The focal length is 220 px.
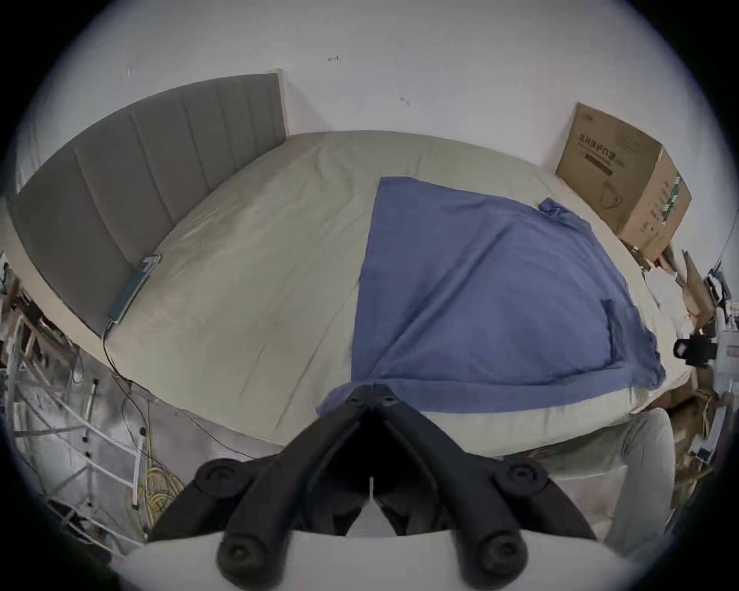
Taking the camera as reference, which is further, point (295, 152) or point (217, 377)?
point (295, 152)

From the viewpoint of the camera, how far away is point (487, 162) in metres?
0.650

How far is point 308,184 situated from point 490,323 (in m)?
0.461

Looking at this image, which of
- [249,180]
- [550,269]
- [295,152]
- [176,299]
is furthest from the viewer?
[295,152]

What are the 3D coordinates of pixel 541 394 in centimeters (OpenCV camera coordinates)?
(19.1, 10.9, 17.8)

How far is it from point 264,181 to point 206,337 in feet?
1.469

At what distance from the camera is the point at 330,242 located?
1.051 ft

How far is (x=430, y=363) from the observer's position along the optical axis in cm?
20.4

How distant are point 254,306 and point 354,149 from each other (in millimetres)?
653

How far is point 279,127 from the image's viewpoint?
755 millimetres

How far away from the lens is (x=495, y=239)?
33.8cm

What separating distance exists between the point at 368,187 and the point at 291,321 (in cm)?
34.4

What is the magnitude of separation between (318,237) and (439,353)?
241mm

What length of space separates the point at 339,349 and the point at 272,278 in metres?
0.139

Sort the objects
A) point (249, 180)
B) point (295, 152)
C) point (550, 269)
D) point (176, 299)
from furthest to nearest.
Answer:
point (295, 152) → point (249, 180) → point (550, 269) → point (176, 299)

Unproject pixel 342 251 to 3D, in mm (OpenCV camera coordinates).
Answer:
(-39, -65, 308)

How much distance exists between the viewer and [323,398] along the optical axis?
18.8 centimetres

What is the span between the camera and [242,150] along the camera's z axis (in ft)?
1.871

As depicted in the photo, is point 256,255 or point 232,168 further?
point 232,168

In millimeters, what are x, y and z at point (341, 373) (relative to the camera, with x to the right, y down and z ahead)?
(-27, 75, 203)

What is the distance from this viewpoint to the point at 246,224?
1.162 feet

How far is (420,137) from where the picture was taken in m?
0.815

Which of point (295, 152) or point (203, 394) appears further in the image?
point (295, 152)
